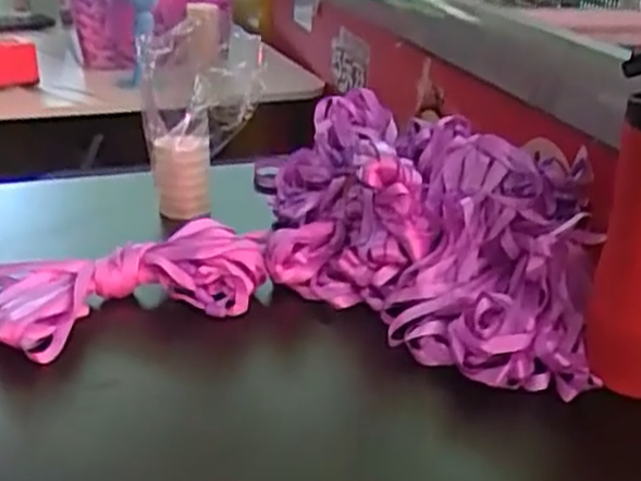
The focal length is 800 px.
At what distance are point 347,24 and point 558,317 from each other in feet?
3.189

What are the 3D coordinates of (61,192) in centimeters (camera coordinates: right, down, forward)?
(-26.7, -5.0, 84.5)

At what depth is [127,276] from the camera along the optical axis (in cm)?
60.6

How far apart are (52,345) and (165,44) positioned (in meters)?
0.273

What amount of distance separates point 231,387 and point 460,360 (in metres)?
0.161

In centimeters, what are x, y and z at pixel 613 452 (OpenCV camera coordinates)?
(18.3, 13.3, 49.3)

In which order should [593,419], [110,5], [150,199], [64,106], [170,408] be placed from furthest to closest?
[110,5]
[64,106]
[150,199]
[170,408]
[593,419]

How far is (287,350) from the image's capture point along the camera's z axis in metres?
0.581

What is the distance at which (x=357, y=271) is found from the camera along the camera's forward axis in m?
0.615

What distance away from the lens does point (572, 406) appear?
506 millimetres

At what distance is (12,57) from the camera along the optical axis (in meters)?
1.298

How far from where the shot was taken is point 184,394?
0.557 m

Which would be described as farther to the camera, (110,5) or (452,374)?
(110,5)

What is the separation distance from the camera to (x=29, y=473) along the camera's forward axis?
0.566 m

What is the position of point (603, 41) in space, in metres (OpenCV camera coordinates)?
(0.361, -0.253, 1.009)

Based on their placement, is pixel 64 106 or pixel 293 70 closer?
pixel 64 106

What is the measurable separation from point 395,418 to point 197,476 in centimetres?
14.5

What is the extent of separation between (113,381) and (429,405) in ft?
0.705

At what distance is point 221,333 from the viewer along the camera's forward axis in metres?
0.590

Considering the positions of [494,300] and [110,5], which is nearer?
[494,300]

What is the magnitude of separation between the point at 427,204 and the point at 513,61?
0.583 metres

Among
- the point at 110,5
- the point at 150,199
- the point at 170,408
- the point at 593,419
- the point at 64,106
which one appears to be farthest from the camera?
the point at 110,5

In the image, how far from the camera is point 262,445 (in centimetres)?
56.0
